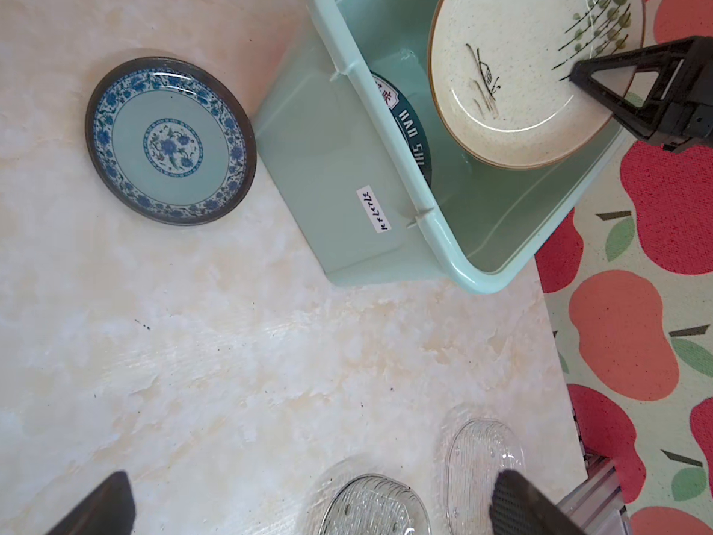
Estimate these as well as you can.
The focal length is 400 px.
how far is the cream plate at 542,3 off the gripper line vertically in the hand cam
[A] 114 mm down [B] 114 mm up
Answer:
[B]
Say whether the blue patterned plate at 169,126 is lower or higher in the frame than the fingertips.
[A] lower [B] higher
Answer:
[B]
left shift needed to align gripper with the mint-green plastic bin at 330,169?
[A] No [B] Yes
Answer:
[A]
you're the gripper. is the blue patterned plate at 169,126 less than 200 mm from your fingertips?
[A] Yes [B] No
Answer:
[B]
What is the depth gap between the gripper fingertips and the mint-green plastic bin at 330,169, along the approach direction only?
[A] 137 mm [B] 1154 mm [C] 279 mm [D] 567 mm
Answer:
[C]
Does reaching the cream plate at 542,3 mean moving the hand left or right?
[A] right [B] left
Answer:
[A]
